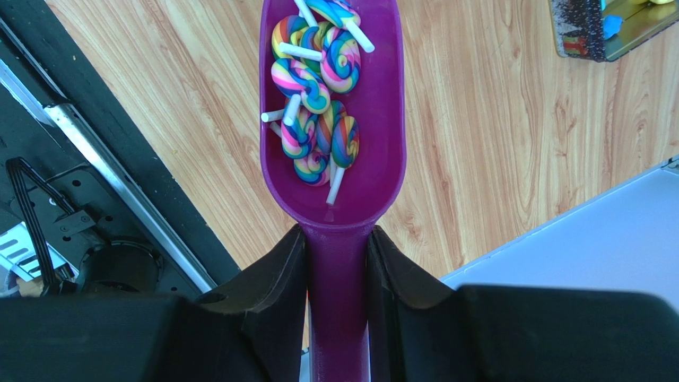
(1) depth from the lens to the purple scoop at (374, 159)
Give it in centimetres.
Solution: The depth of the purple scoop at (374, 159) is 12.2 centimetres.
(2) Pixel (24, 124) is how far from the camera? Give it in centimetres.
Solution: In this image, the depth of pixel (24, 124) is roughly 26.4 centimetres.
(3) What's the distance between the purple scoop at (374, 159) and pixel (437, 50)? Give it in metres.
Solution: The real-world distance between the purple scoop at (374, 159) and pixel (437, 50) is approximately 0.262 metres.
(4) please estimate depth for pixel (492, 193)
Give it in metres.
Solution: The camera sees pixel (492, 193) at a depth of 0.440 metres.
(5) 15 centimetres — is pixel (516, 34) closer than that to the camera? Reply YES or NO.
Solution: NO
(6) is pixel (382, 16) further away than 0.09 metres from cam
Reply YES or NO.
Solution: YES
